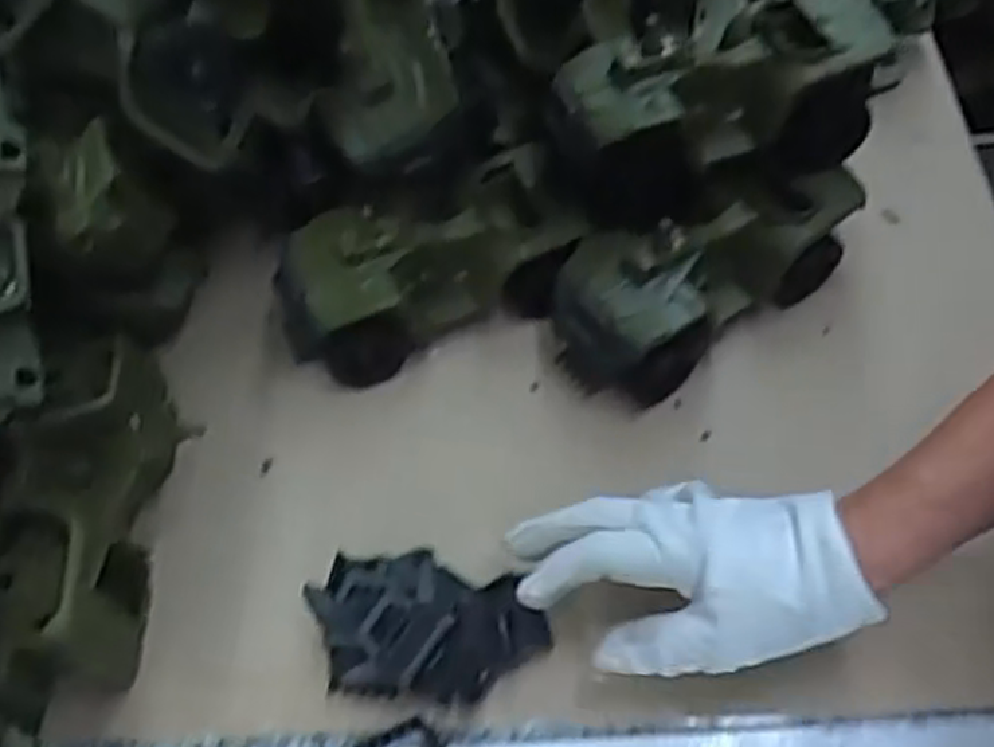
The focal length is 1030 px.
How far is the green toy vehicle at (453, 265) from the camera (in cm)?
59.5
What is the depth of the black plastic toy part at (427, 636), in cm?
50.0
